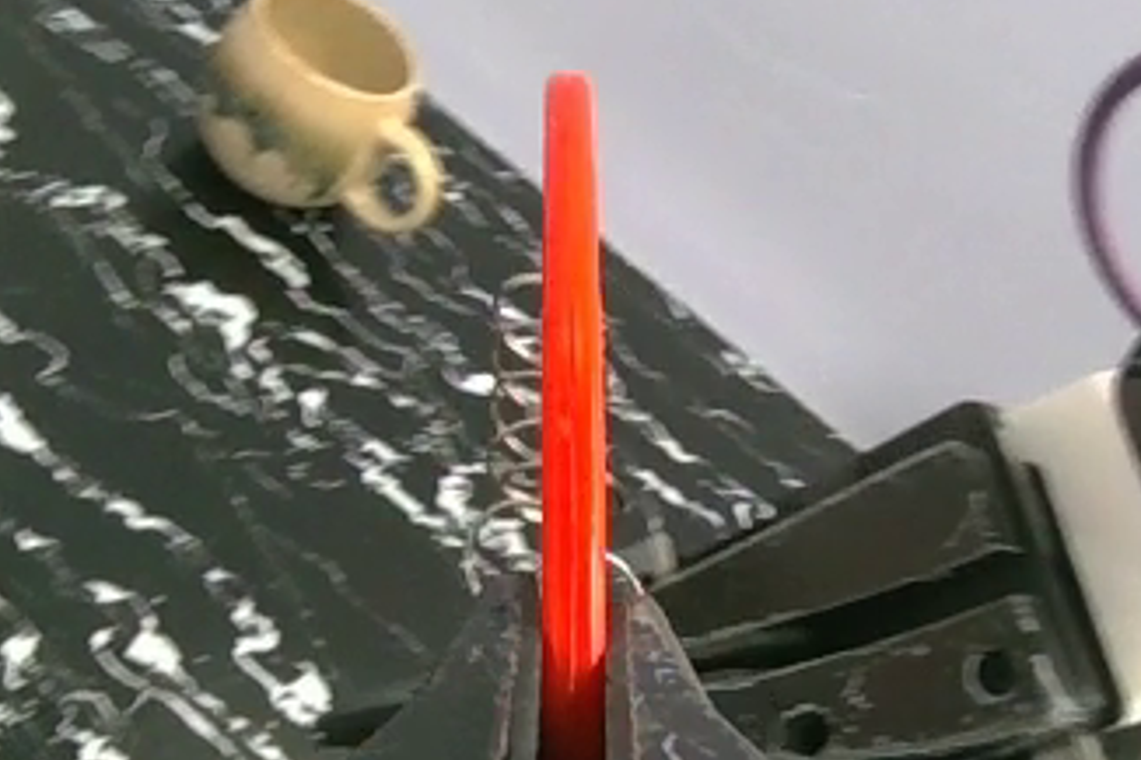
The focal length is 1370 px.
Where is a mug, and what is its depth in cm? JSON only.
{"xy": [313, 82], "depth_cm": 63.4}
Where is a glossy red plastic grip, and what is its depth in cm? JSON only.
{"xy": [572, 576], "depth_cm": 13.3}
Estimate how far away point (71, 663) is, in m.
0.493
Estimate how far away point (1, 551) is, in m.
0.506
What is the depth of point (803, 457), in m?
0.817
